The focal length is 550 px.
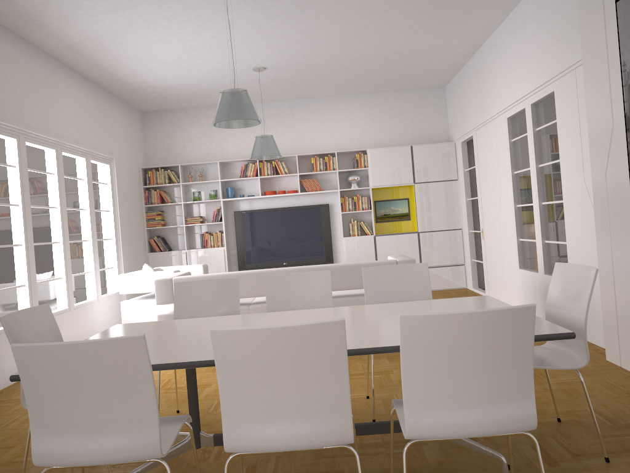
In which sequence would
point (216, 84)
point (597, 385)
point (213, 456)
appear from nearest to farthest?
point (213, 456) → point (597, 385) → point (216, 84)

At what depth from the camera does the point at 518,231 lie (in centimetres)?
664

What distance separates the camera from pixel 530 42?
18.9ft

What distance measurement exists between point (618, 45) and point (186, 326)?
11.4 ft

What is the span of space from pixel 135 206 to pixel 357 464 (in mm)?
7626

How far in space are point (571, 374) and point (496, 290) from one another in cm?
362

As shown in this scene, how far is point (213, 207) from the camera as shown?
377 inches

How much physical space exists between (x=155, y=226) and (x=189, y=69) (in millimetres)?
3064

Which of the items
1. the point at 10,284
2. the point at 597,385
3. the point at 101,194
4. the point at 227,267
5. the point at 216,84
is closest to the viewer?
the point at 597,385

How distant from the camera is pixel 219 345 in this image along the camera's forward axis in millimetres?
1908

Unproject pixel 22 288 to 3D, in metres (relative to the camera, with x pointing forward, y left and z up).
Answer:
(5.51, 2.96, -0.64)

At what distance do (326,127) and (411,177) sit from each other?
173 cm

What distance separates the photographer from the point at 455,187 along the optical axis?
30.2 feet

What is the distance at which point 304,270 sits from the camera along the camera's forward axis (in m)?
5.43

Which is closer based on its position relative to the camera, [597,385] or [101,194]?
[597,385]

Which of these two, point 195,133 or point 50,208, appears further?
point 195,133

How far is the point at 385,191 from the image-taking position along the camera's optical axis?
952cm

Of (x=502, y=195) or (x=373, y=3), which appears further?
(x=502, y=195)

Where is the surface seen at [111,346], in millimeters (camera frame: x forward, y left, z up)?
(1883, 704, -418)

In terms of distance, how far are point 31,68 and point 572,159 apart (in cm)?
564

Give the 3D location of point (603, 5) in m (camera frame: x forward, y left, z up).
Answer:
(3.99, -2.11, 1.61)

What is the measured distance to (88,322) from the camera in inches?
269

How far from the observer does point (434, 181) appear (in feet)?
30.3
